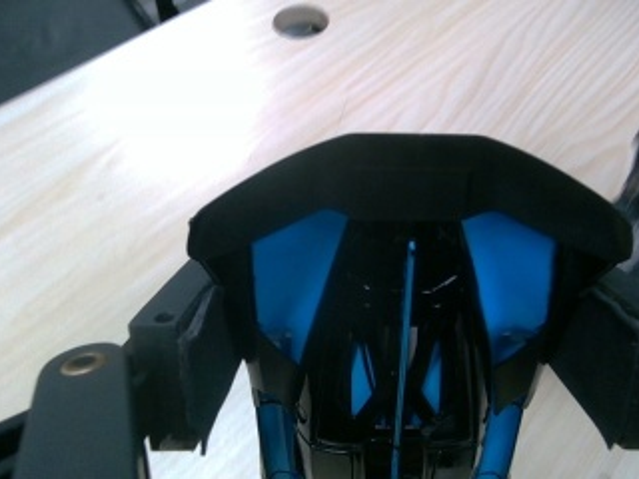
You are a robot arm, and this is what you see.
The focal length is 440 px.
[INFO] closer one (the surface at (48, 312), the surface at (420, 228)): The surface at (420, 228).
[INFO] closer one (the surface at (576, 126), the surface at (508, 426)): The surface at (508, 426).
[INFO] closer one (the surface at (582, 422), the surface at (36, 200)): The surface at (582, 422).
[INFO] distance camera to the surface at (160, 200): 29 cm.
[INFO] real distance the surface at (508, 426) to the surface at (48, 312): 26 cm.
